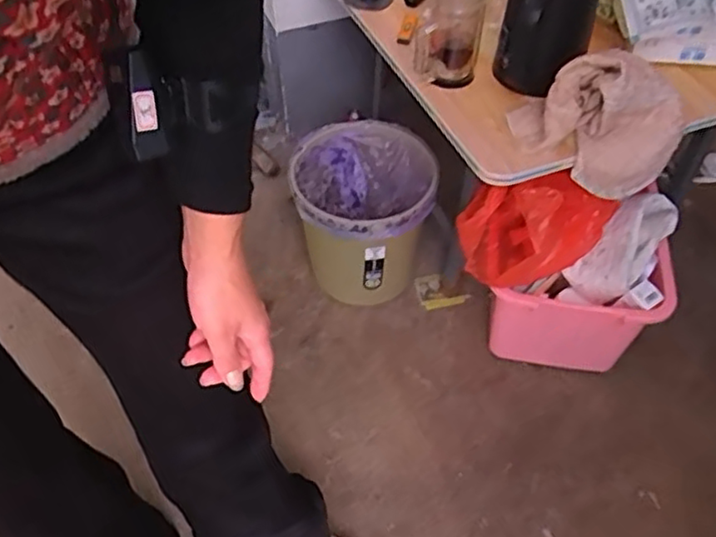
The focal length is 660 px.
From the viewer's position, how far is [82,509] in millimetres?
859

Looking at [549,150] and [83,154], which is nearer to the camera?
[83,154]

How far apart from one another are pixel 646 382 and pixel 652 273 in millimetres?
259

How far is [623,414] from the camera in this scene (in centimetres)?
118.6

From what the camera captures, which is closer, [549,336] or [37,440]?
[37,440]

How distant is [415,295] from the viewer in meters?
1.310

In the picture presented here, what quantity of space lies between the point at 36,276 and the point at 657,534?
96.4 centimetres

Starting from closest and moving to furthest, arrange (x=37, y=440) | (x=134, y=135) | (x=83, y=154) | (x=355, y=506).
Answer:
1. (x=134, y=135)
2. (x=83, y=154)
3. (x=37, y=440)
4. (x=355, y=506)

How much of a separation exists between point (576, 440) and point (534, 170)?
0.515 meters

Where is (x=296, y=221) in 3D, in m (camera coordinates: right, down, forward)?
(-0.120, -0.092, 1.295)

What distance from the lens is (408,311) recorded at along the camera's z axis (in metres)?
1.291

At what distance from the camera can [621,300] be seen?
3.428 feet

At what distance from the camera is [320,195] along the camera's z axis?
1.157 meters

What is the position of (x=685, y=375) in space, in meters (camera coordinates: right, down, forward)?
(0.606, 0.197, 1.241)

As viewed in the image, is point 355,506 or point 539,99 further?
point 355,506

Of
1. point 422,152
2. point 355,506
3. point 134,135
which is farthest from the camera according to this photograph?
point 422,152

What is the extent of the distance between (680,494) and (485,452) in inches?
12.23

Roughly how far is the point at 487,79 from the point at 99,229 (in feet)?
2.235

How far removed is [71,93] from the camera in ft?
1.444

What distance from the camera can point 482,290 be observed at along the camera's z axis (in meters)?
1.297

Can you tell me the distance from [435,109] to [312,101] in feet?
1.761

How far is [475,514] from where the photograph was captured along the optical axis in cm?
106.1

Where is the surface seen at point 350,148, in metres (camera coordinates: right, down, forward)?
(-0.013, -0.219, 1.206)
